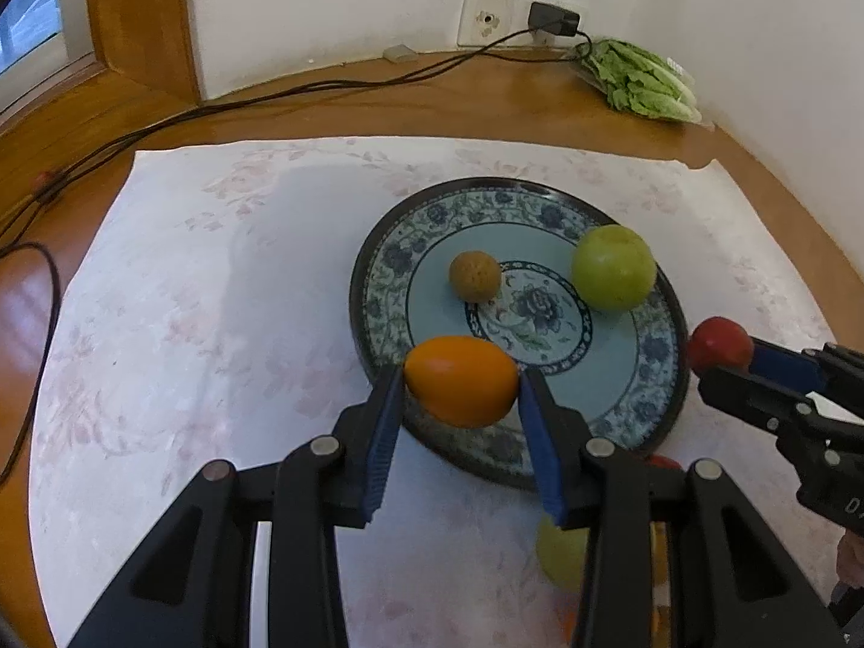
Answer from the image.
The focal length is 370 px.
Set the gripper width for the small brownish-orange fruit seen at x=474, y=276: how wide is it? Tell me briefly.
24 millimetres wide.
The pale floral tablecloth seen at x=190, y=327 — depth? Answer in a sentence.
It's roughly 144 millimetres from the lens.
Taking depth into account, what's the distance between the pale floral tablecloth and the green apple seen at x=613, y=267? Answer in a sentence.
It's about 205 millimetres.
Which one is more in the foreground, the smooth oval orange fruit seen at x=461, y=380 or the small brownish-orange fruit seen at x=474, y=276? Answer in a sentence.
It's the smooth oval orange fruit.
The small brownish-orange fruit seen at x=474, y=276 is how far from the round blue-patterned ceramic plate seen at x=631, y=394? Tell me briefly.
Roughly 96 millimetres.
